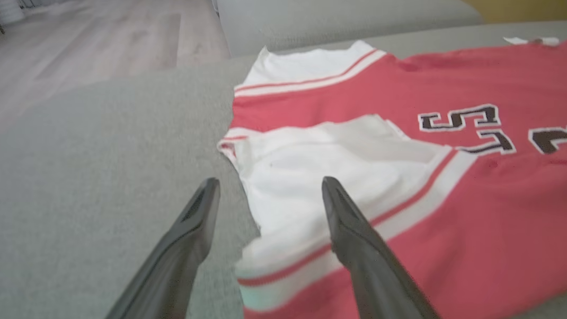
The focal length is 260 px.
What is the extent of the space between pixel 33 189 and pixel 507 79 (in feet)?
1.360

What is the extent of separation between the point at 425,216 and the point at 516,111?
0.150 metres

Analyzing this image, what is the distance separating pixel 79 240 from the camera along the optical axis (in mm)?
146

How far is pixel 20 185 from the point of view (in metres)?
0.186

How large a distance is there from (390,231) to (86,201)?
194 millimetres

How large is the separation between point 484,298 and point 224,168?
158 millimetres

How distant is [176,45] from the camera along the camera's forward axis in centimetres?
146.0

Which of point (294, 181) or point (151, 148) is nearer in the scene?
point (294, 181)

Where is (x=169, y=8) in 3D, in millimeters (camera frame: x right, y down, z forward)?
(-949, -1266, 2112)

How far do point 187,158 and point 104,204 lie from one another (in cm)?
6.3

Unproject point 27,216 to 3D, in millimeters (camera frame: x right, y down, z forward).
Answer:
(-177, 40, 162)

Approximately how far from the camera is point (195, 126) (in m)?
0.222

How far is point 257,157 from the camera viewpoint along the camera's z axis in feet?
0.578

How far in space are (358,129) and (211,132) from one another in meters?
0.116

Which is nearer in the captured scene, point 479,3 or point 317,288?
point 317,288

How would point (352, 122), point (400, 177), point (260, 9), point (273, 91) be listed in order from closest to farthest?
point (400, 177), point (352, 122), point (273, 91), point (260, 9)

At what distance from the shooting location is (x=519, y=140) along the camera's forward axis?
187mm

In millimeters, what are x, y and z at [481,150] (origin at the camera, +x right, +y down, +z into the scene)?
(137, -6, 181)

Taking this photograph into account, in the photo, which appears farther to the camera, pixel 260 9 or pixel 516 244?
pixel 260 9

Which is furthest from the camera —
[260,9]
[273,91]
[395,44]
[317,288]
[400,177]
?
[260,9]

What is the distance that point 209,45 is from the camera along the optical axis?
1429 mm

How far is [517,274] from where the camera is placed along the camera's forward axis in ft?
0.396

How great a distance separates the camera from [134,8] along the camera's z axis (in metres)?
2.171
